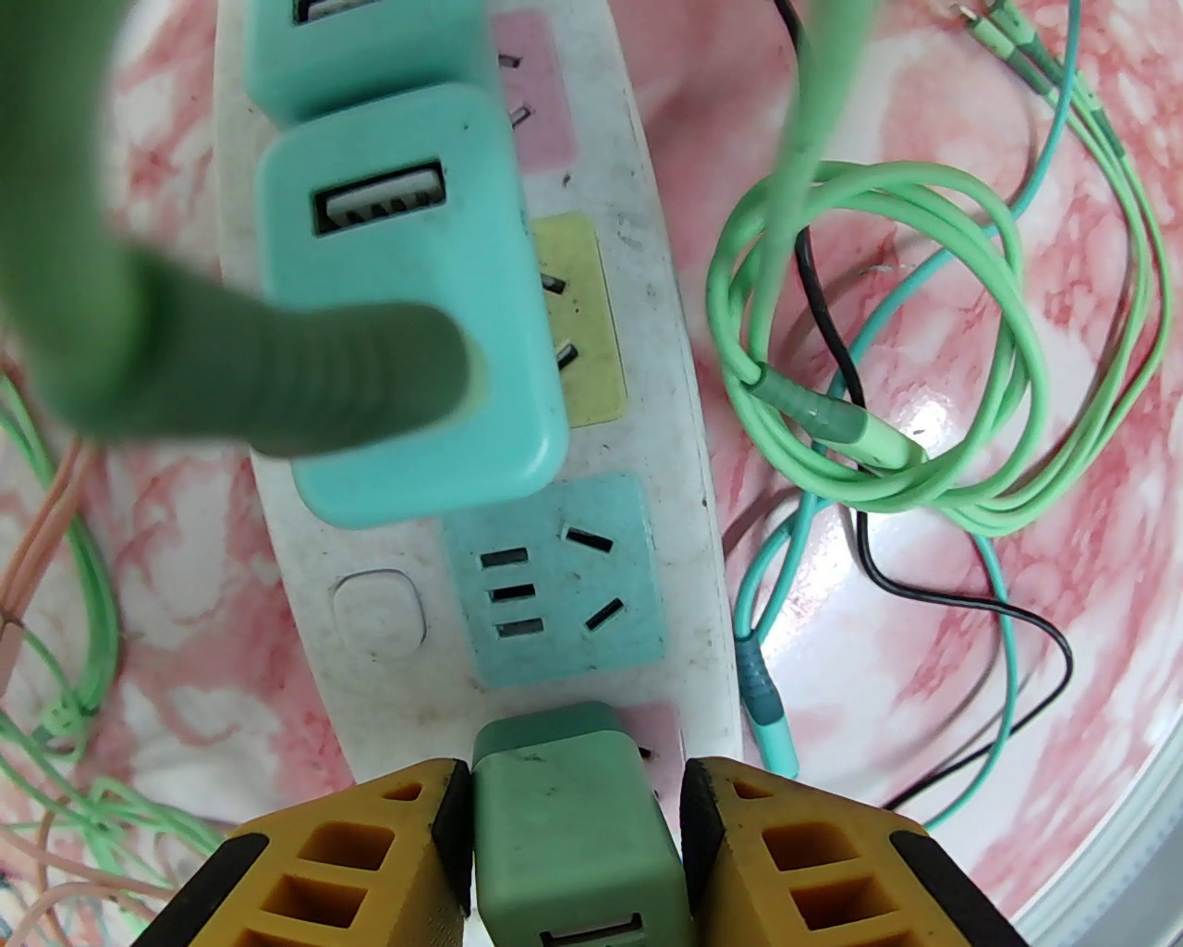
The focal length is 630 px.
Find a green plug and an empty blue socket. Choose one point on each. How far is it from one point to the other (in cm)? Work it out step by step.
Green plug: at (574, 833), depth ≈ 7.0 cm
Empty blue socket: at (554, 583), depth ≈ 10.1 cm
Difference across the image ≈ 2.8 cm
Depth difference = 10.1 − 7.0 = 3.1 cm
Straight-line distance = √(difference across the image² + depth difference²) = √(2.8² + 3.1²) = 4.2 cm
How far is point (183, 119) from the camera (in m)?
0.113
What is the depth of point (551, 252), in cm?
9.3
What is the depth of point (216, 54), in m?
0.085
